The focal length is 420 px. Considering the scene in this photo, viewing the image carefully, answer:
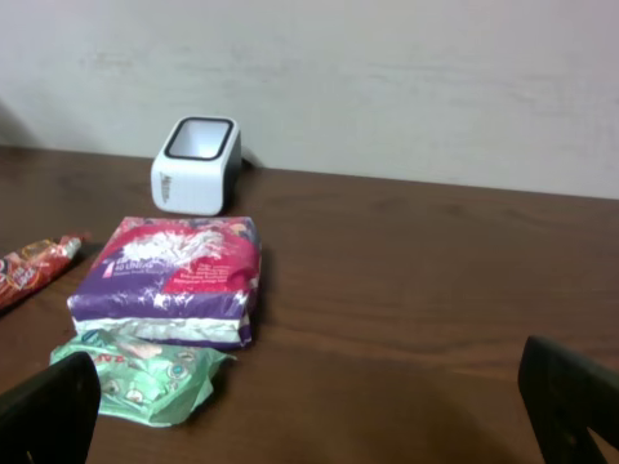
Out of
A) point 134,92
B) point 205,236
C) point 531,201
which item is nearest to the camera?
point 205,236

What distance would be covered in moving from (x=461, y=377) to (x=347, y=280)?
0.443ft

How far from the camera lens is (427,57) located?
1.736 ft

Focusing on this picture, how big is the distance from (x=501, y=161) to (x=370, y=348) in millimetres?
380

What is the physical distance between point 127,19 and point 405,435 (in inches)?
23.66

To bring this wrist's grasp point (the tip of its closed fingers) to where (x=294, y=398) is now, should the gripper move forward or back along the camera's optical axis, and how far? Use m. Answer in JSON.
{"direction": "forward", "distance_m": 0.193}

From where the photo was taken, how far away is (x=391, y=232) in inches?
19.05

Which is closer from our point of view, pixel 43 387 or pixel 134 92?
pixel 43 387

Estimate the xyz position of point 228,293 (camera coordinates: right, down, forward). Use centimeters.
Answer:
(-5.7, 4.4, 29.7)

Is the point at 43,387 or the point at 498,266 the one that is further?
the point at 498,266

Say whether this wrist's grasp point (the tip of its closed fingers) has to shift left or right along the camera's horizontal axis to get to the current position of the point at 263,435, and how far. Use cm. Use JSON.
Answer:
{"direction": "left", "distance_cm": 2.6}

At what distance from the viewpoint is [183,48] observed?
57.0 centimetres

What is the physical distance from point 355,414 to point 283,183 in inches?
14.67

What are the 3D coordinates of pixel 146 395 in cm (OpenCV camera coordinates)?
(-9.8, 9.8, 24.8)

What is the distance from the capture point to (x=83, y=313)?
29.2 cm

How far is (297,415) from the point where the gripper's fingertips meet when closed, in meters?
0.201

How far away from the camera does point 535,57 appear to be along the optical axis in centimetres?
51.1

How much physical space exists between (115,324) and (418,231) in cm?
33.5

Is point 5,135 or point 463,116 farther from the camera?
point 5,135

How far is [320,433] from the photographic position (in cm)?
26.6

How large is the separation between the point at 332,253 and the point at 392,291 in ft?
0.269

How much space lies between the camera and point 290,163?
63.0 centimetres

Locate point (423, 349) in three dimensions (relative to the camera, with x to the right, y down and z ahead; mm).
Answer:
(89, 92, 330)

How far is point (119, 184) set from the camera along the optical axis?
572 millimetres

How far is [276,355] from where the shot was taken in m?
0.320

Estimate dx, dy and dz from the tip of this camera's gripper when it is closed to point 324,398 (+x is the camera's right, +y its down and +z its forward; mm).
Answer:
(13, 81, 194)

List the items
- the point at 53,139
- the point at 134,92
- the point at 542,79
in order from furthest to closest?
the point at 53,139, the point at 134,92, the point at 542,79
